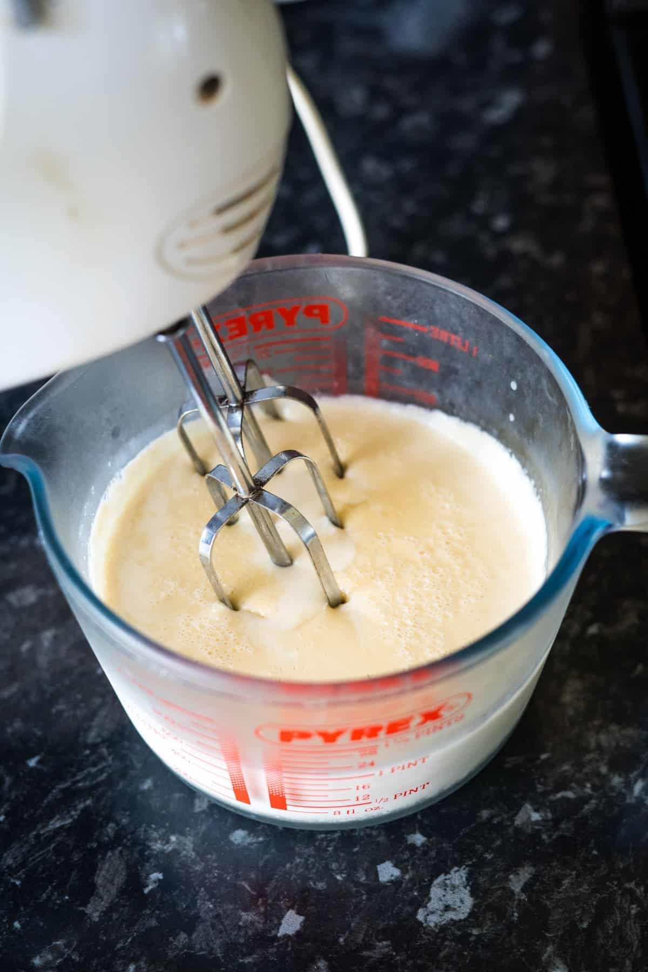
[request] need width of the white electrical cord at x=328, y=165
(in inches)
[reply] 0.3
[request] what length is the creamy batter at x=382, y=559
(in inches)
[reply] 5.4
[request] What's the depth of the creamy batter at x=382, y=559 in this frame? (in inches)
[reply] 17.3
